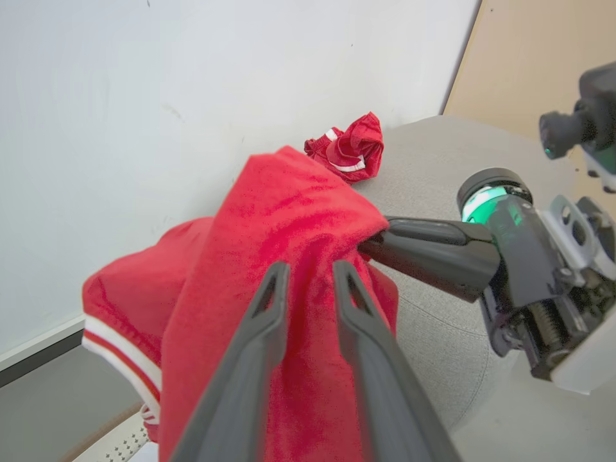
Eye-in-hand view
### How far apart are the surface at column 7, row 185 and the surface at column 462, row 265 in real space, point to point (millimeters)?
596

### how far between the surface at column 543, row 190 and the surface at column 39, row 125
[millimeters]
902

### The surface at column 120, row 331 and the surface at column 19, row 40: distance (millimeters)?
477

### Say the depth of the surface at column 120, row 331. [millimeters]
137

### How far back from the lens is the surface at column 39, row 125 (millimeters)?
440

### depth from camera for the surface at column 462, row 265
[millimeters]
150

